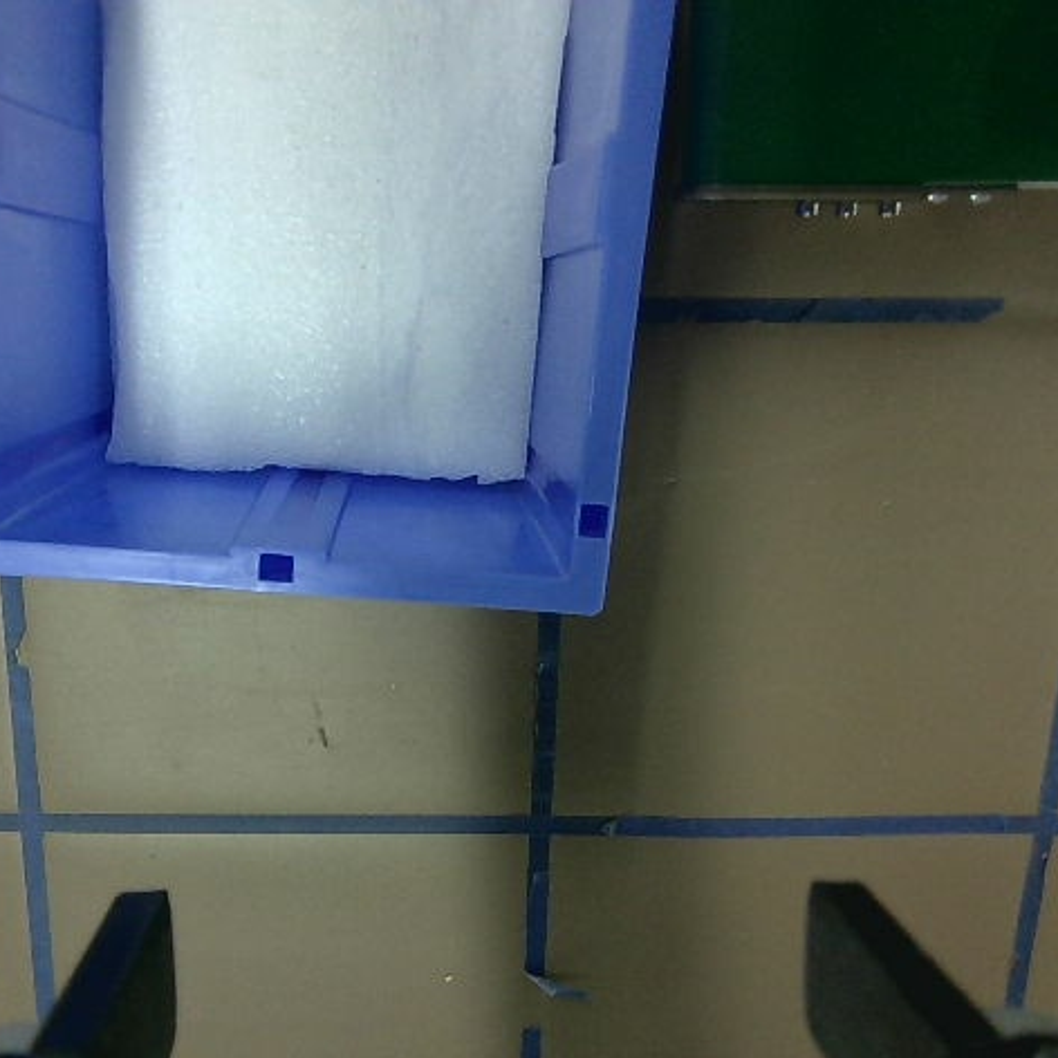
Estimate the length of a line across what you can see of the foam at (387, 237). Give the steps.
Actual span ~ 15.9 cm
Endpoints: (108, 232), (538, 241)
Apparent span = sqrt((538 - 108)**2 + (241 - 232)**2) = 430 px
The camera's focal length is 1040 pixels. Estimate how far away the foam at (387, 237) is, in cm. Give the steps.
Depth = focal length * actual span / apparent span = 1040 * 15.9 / 430 = 38.5 cm
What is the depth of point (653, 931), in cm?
50.4
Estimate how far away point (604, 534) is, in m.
0.314
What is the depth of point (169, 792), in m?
0.483
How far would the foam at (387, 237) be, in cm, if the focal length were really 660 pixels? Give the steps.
Depth = focal length * actual span / apparent span = 660 * 15.9 / 430 = 24.4 cm
